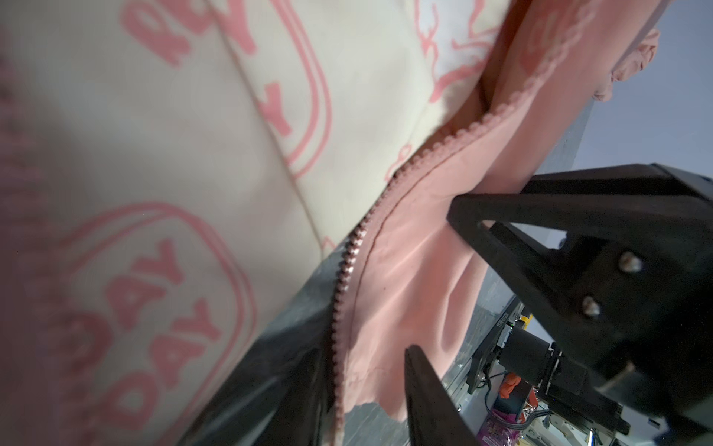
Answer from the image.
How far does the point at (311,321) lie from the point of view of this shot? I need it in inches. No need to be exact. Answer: Approximately 3 inches.
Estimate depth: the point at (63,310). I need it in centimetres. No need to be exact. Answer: Its depth is about 4 centimetres.
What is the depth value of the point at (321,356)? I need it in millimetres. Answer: Close to 86 millimetres.
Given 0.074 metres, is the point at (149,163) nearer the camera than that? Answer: Yes
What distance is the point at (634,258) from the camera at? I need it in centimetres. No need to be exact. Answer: 8 centimetres or so.
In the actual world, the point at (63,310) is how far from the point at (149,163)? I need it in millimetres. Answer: Estimated: 26 millimetres.
